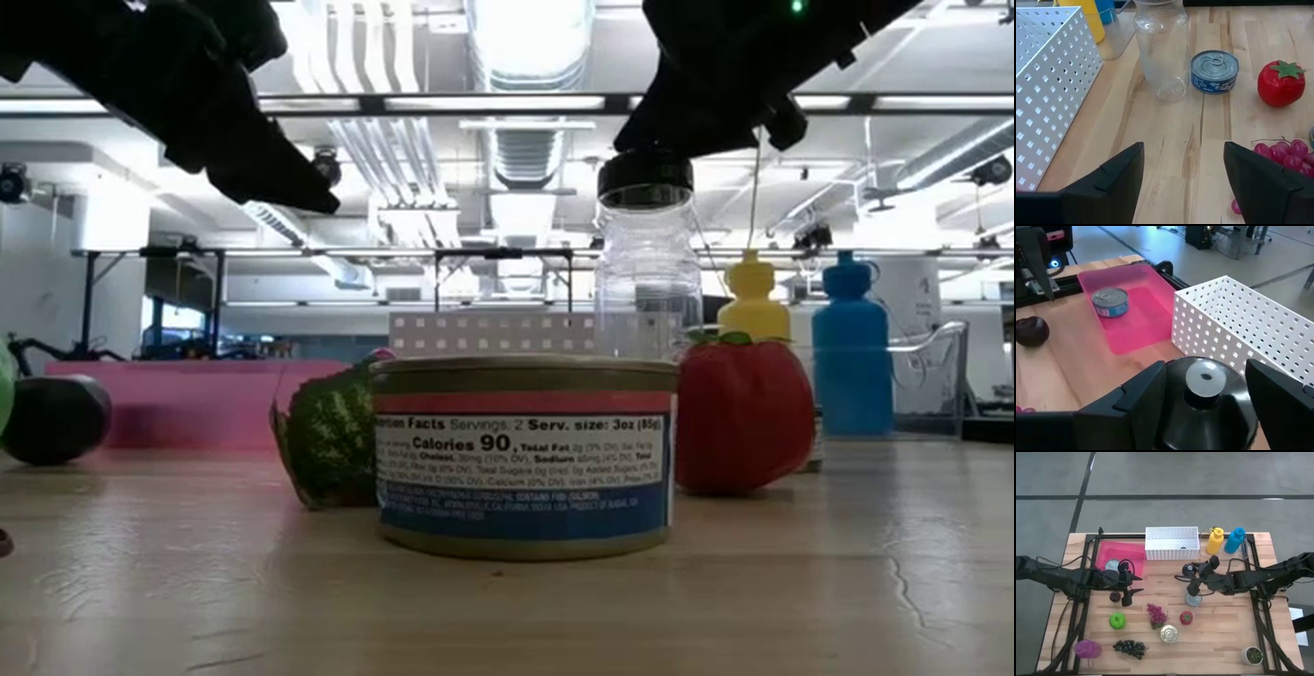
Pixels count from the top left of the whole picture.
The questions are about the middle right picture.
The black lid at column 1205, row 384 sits 1 centimeter from the gripper's fingertips.
